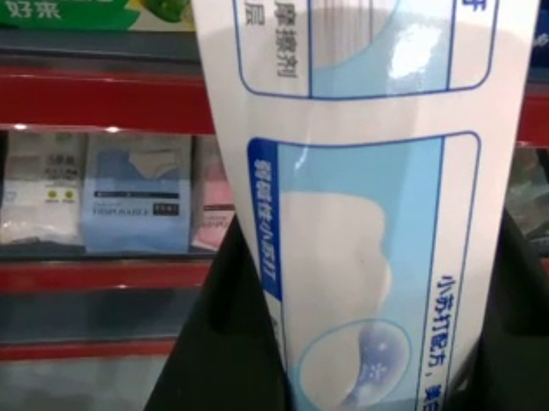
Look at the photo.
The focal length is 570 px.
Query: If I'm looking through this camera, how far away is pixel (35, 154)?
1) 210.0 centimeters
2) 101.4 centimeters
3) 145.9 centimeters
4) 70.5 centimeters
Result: 4
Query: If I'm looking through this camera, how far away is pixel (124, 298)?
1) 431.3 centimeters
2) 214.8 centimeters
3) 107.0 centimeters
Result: 3
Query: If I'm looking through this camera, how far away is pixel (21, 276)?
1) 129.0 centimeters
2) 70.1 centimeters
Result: 2
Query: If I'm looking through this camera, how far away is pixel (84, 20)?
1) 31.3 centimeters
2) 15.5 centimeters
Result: 1
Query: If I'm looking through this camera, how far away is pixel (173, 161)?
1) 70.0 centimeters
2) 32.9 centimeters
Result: 1
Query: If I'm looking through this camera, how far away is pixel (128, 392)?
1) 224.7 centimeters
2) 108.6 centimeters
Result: 2
